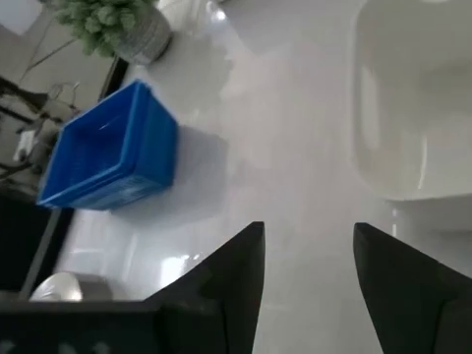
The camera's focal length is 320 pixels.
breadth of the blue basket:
0.170 m
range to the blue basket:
0.321 m
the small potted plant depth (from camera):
0.428 m
